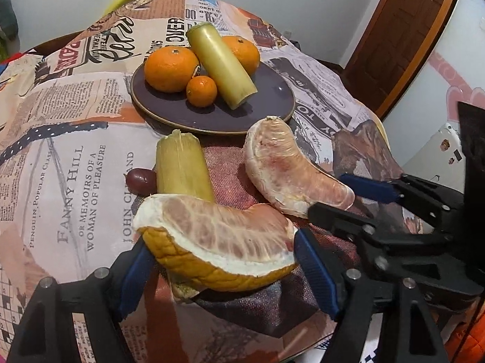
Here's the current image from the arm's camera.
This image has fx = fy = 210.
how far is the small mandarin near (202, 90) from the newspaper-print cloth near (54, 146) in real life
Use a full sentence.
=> The straight-line distance between the newspaper-print cloth near (54, 146) and the small mandarin near (202, 90) is 15.1cm.
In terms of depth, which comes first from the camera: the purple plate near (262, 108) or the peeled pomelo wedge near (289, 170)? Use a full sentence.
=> Out of the purple plate near (262, 108) and the peeled pomelo wedge near (289, 170), closest to the camera is the peeled pomelo wedge.
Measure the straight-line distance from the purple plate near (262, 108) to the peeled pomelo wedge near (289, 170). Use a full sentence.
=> The peeled pomelo wedge near (289, 170) lies at a distance from the purple plate near (262, 108) of about 11.5cm.
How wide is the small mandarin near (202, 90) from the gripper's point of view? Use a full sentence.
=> Edge to edge, the small mandarin near (202, 90) spans 3.2cm.
